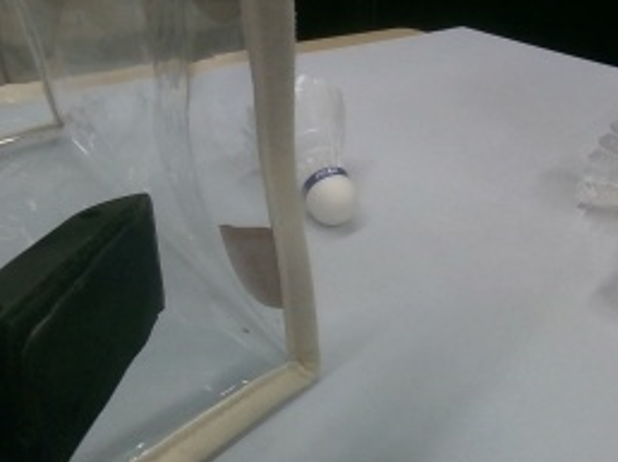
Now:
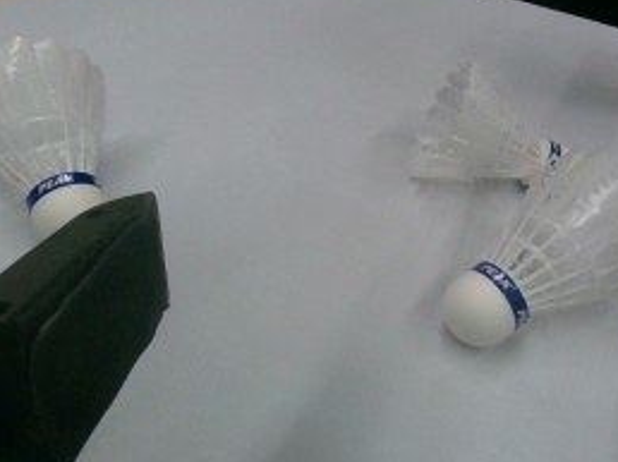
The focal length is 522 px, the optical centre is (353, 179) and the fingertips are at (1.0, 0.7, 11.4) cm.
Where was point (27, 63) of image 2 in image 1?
[309, 92]
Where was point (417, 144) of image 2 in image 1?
[582, 181]
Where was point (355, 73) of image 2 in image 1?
[518, 127]
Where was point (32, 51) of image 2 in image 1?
[312, 84]
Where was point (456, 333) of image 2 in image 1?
out of view
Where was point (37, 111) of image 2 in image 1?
[312, 125]
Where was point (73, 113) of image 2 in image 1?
[333, 128]
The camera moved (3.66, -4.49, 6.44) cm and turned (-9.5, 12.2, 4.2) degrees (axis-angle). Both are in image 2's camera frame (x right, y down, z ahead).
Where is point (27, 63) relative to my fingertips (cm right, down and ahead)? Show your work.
Same point in image 1: (309, 92)
Lens distortion: small
Corrected for the turn = (309, 92) rotated by (9.5, -12.2, -4.2) degrees = (178, 1)
Shift in x = 178 − 27 = 151 px
Pixels from centre = 178 − 353 = -175 px
Depth = (focal length × move right − pixels from centre × move ahead) ÷ shift = (522 × 3.66 − (-175) × 6.44) ÷ 151 = (1910.52 − (-1127)) ÷ 151 = 3037.52 ÷ 151 = 20.1 cm
Right of the camera ≈ -12.7 cm
Down from the camera ≈ -4.5 cm
From the fingertips = (right, down, depth) − fingertips = (-12.7, -4.5, 20.1) − (1.0, 0.7, 11.4) = (-13.7, -5.2, 8.7) cm
Between the fingers? no
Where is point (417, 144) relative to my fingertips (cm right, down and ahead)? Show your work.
Same point in image 1: (582, 181)
Lens distortion: small
Corrected for the turn = (582, 181) rotated by (9.5, -12.2, -4.2) degrees = (458, 84)
Shift in y = 84 − 144 = -60 px
Pixels from centre = 84 − 179 = -95 px
Depth = (focal length × move down − pixels from centre × move ahead) ÷ shift = (522 × (-4.49) − (-95) × 6.44) ÷ (-60) = (-2343.78 − (-611.8)) ÷ (-60) = -1731.98 ÷ (-60) = 28.9 cm
Right of the camera = (x − centre x) × depth ÷ focal length = (417 − 353) × 28.9 ÷ 522 = 3.5 cm
Down from the camera = (y − centre y) × depth ÷ focal length = (144 − 179) × 28.9 ÷ 522 = -1.9 cm
From the fingertips = (right, down, depth) − fingertips = (3.5, -1.9, 28.9) − (1.0, 0.7, 11.4) = (2.5, -2.6, 17.5) cm
Between the fingers? no
